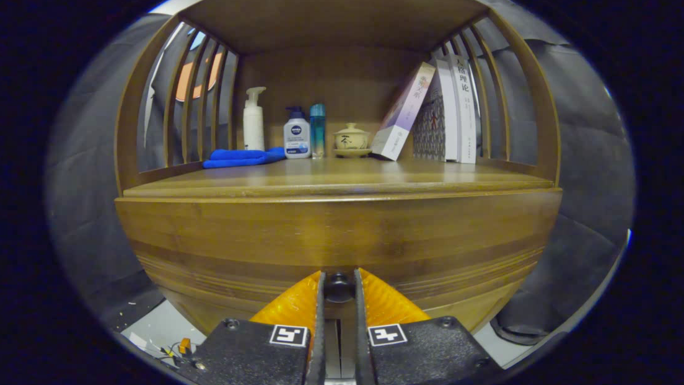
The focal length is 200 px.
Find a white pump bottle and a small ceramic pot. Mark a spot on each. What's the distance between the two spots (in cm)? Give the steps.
White pump bottle: at (253, 111), depth ≈ 38.2 cm
Small ceramic pot: at (352, 136), depth ≈ 39.9 cm
Gap in the image plane ≈ 23.0 cm
Depth gap = 39.9 − 38.2 = 1.7 cm
Straight-line distance = √(gap in the image plane² + depth gap²) = √(23.0² + 1.7²) = 23.1 cm
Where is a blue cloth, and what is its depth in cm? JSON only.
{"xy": [225, 158], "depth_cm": 34.2}
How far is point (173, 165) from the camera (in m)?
0.26
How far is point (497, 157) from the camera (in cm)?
26.5
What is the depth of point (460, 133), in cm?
31.3
